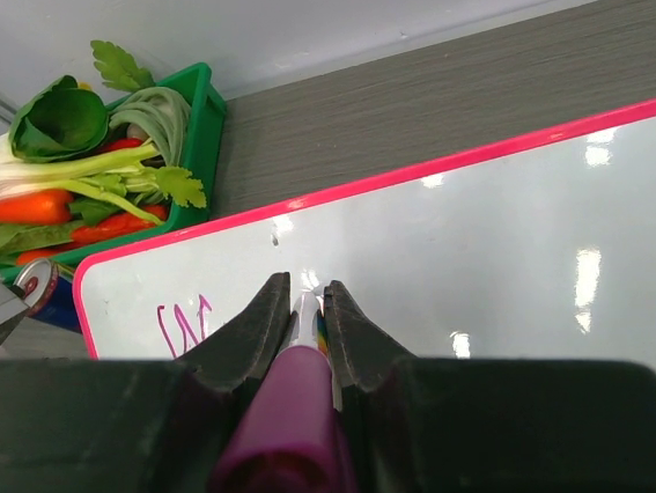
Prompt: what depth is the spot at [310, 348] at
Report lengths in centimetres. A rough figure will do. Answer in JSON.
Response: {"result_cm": 9}

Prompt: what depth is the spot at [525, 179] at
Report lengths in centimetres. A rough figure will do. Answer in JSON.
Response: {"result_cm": 16}

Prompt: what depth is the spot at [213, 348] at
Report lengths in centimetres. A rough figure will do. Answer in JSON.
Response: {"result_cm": 9}

